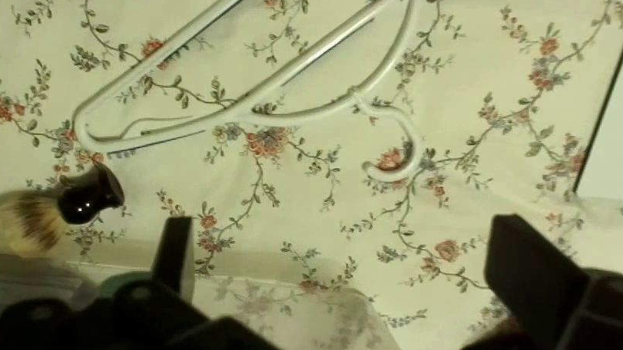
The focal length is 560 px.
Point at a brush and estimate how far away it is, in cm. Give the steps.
Position in the image: (36, 212)
Edge pixels: (3, 230), (122, 191)
Apparent span = sqrt((122 - 3)^2 + (230 - 191)^2) = 125 px
Actual span ≈ 10.5 cm
Distance = focal length * actual span / apparent span = 560 * 10.5 / 125 = 47.0 cm
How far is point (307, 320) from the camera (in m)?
0.584
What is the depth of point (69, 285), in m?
0.528
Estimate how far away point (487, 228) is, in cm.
54.3
